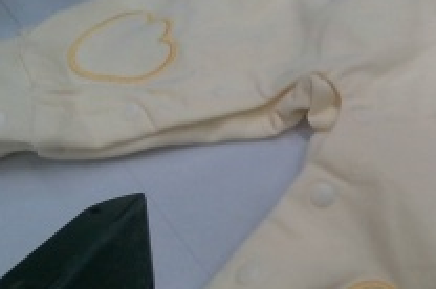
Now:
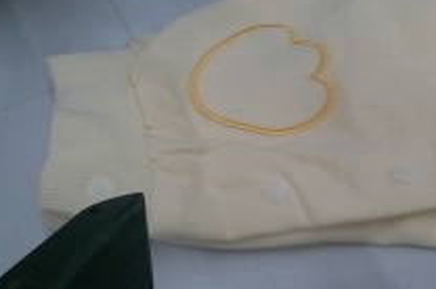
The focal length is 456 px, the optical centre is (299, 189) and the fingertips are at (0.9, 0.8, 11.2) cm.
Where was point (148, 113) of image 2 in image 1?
[33, 73]
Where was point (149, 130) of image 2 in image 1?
[34, 83]
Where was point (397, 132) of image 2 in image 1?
[220, 67]
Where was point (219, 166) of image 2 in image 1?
[88, 101]
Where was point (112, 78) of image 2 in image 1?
[5, 54]
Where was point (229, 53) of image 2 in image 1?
[99, 32]
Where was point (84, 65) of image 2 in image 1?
out of view
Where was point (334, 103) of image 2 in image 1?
[175, 54]
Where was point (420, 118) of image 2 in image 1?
[238, 56]
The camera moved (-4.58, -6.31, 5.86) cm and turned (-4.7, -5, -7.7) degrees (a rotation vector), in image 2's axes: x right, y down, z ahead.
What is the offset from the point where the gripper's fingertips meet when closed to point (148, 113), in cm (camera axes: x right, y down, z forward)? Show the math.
Match in image 1: (33, 73)
Lens distortion: small
With the camera's turn undone = (33, 73) rotated by (4.7, 5, 7.7) degrees = (97, 7)
Shift in y = 7 − 113 = -106 px
Pixels from centre = 7 − 189 = -182 px
Depth = (focal length × move down − pixels from centre × move ahead) / shift = (456 × (-6.31) − (-182) × 5.86) / (-106) = (-2877.36 − (-1066.52)) / (-106) = -1810.84 / (-106) = 17.1 cm
Right of the camera = (x − centre x) × depth / focal length = (148 − 299) × 17.1 / 456 = -5.7 cm
Down from the camera = (y − centre y) × depth / focal length = (113 − 189) × 17.1 / 456 = -2.9 cm
From the fingertips = (right, down, depth) − fingertips = (-5.7, -2.9, 17.1) − (0.9, 0.8, 11.2) = (-6.6, -3.7, 5.9) cm
Is that point where the fingertips would close? no
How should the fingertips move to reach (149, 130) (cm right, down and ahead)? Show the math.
Match in image 1: (34, 83)
Lens distortion: small
With the camera's turn undone = (34, 83) rotated by (4.7, 5, 7.7) degrees = (97, 17)
Shift in y = 17 − 130 = -113 px
Pixels from centre = 17 − 189 = -172 px
Depth = (focal length × move down − pixels from centre × move ahead) / shift = (456 × (-6.31) − (-172) × 5.86) / (-113) = (-2877.36 − (-1007.92)) / (-113) = -1869.44 / (-113) = 16.5 cm
Right of the camera = (x − centre x) × depth / focal length = (149 − 299) × 16.5 / 456 = -5.4 cm
Down from the camera = (y − centre y) × depth / focal length = (130 − 189) × 16.5 / 456 = -2.1 cm
From the fingertips = (right, down, depth) − fingertips = (-5.4, -2.1, 16.5) − (0.9, 0.8, 11.2) = (-6.3, -2.9, 5.3) cm
Is that point where the fingertips would close? no
